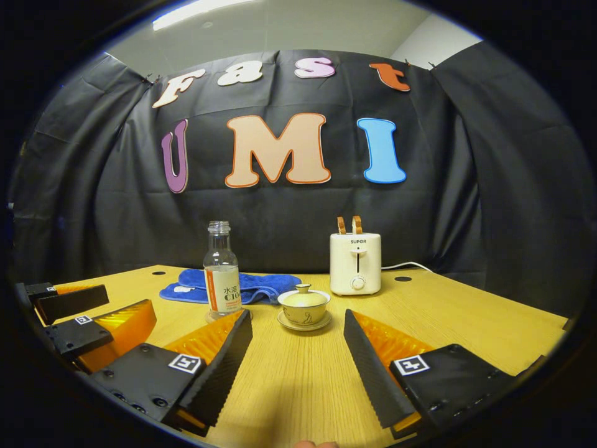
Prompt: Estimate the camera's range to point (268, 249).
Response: about 72.5 centimeters

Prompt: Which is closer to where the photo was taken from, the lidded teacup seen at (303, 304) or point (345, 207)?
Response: the lidded teacup seen at (303, 304)

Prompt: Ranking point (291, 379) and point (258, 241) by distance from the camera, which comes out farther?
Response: point (258, 241)

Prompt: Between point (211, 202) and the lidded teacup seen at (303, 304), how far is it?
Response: about 58.0 centimeters

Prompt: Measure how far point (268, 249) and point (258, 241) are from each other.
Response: about 4.9 centimeters

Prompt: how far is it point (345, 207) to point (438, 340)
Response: about 56.2 centimeters

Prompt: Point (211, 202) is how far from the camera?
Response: about 69.4 centimeters

